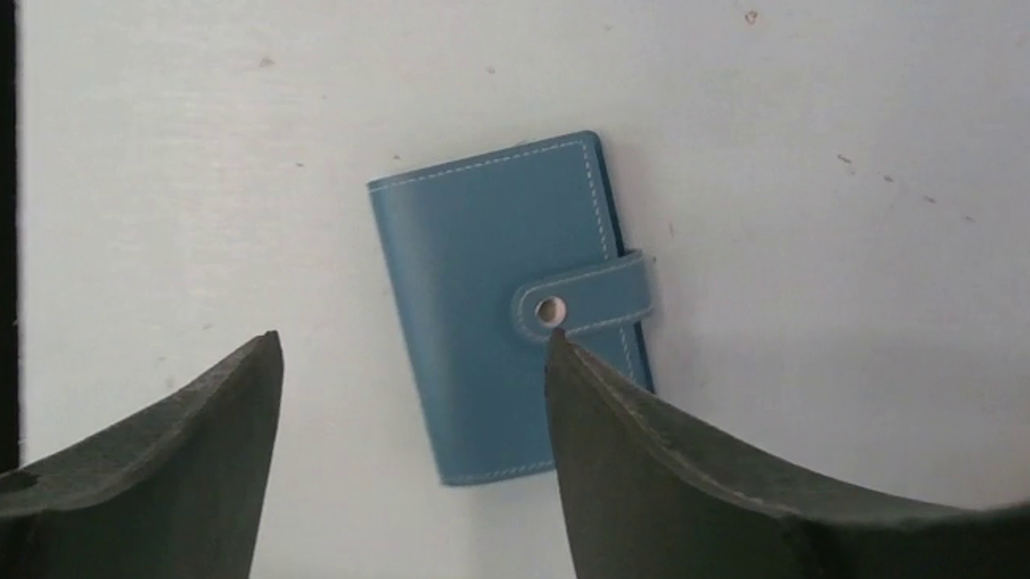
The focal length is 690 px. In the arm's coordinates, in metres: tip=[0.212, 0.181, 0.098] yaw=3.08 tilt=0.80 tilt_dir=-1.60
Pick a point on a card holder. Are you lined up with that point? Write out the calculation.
Card holder: pixel (513, 266)
Going straight down, the gripper lands at: (419, 306)
Error right in the picture ≈ 0.029 m
Error up in the picture ≈ 0.014 m
Picture right, in the arm's axes = (cos(yaw), sin(yaw)) = (cos(3.08), sin(3.08)) = (-0.998, 0.062)
Picture up, in the arm's axes = (-sin(yaw), cos(yaw)) = (-0.062, -0.998)
Move = error right × picture right + error up × picture up = 0.029 × (-0.998, 0.062) + 0.014 × (-0.062, -0.998) = (-0.030, -0.012) m
Target = tip + move = (0.212, 0.181) + (-0.030, -0.012) = (0.182, 0.169) m
Distance to move = √((-0.030)² + (-0.012)²) = 0.032 m
Lined up (within 0.02 m)? 0.032 ≥ 0.02, so no
